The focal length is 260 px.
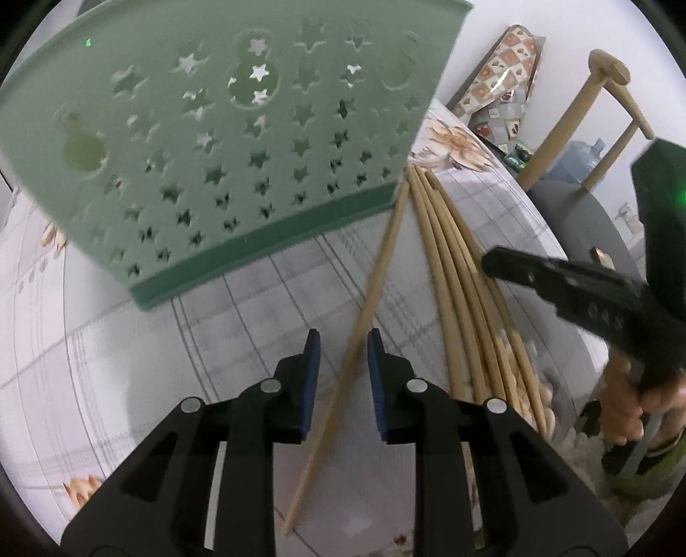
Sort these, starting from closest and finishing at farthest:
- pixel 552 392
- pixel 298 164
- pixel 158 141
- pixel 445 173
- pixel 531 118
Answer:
pixel 158 141
pixel 298 164
pixel 552 392
pixel 445 173
pixel 531 118

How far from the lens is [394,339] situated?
140 mm

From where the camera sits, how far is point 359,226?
17.1 cm

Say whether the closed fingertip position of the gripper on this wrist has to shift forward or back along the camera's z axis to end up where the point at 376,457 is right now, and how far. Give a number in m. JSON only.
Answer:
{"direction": "back", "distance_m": 0.022}

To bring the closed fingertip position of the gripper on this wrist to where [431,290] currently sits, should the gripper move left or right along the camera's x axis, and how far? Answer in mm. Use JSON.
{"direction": "right", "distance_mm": 54}

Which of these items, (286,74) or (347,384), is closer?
(286,74)

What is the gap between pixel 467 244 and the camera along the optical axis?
0.177m

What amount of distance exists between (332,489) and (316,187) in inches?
6.10

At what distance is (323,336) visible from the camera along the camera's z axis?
0.135 meters

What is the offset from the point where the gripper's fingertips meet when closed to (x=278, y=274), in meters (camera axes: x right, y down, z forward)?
(-0.037, -0.033, 0.016)

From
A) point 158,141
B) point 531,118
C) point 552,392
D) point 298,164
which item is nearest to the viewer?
point 158,141

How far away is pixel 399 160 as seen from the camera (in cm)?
14.9

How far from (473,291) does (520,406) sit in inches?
3.34

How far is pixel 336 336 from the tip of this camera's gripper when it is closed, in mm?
6

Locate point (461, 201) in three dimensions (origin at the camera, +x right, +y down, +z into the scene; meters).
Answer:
(0.098, -0.059, 0.200)

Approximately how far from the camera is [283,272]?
148 millimetres

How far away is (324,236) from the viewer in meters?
0.163

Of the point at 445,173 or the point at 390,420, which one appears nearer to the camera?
the point at 390,420

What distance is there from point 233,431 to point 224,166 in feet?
0.295

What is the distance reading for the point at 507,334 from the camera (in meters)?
0.148

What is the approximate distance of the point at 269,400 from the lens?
7.1 cm

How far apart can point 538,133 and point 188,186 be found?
173.3cm

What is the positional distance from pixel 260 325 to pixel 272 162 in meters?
0.082

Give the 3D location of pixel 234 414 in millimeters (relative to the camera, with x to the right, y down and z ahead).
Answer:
(-32, 41, 63)

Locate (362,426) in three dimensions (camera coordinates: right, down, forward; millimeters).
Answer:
(9, 77, 116)

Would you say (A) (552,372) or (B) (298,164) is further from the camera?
(A) (552,372)

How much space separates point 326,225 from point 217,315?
0.085 meters
